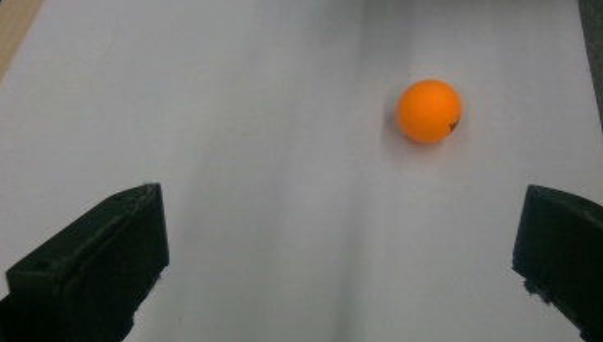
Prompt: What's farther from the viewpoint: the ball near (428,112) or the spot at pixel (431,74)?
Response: The spot at pixel (431,74).

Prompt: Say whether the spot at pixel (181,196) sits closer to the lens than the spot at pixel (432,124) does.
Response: No.

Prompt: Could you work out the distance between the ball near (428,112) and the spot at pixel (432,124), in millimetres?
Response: 8 millimetres.

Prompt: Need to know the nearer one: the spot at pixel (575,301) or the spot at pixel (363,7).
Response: The spot at pixel (575,301).

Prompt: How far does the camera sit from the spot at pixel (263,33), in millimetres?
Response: 305 millimetres.

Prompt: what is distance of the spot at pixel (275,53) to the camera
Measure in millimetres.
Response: 295 millimetres.

